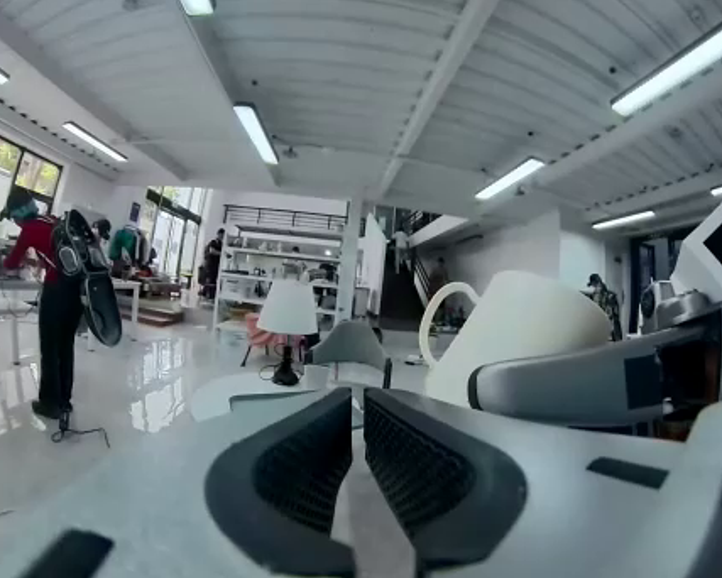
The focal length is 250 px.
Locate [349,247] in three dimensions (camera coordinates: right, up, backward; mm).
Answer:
(-197, 689, -4200)

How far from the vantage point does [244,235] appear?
13.257 ft

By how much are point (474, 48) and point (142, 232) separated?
636.3 centimetres

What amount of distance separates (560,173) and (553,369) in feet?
12.879

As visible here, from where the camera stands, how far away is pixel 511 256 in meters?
4.897

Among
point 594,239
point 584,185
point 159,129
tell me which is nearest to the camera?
point 159,129

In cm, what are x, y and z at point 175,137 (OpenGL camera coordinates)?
(-263.2, 209.2, -274.8)

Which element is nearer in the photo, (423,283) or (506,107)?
(506,107)

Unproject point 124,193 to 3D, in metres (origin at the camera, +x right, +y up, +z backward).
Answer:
(-4.997, 1.916, -3.973)

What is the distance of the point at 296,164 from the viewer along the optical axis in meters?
3.718

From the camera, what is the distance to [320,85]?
198.6 cm

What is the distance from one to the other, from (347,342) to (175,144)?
3.867 meters

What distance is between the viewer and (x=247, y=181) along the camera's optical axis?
165.08 inches

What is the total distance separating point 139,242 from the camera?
4.357 meters

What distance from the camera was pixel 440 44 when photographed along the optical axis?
1397 mm

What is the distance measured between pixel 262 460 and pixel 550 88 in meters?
2.887

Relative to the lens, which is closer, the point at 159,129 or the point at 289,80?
the point at 289,80

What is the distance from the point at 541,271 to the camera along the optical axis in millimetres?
4266

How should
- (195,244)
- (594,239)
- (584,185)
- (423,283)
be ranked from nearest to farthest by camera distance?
(584,185), (594,239), (195,244), (423,283)

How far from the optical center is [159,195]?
453.2 centimetres

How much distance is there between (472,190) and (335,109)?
2784mm

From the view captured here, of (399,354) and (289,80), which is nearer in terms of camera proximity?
(289,80)

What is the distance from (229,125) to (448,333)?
488.4 centimetres
